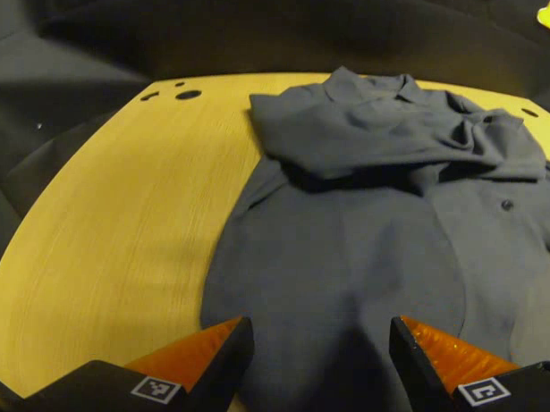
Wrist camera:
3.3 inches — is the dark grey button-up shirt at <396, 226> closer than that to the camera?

nope

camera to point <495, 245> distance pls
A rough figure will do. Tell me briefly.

The z-distance from the camera to point <495, 245> is 7 inches.

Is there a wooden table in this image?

yep

